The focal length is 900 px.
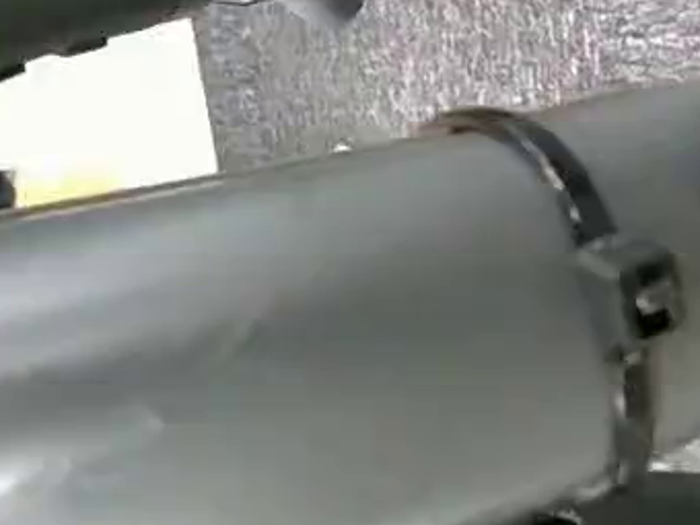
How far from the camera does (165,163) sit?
958mm

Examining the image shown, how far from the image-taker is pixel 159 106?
37.30 inches

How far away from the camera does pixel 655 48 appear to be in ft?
1.902

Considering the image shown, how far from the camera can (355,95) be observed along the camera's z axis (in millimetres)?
817

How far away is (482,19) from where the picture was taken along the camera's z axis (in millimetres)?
679

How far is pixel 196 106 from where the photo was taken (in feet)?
3.176

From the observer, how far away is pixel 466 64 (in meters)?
0.708
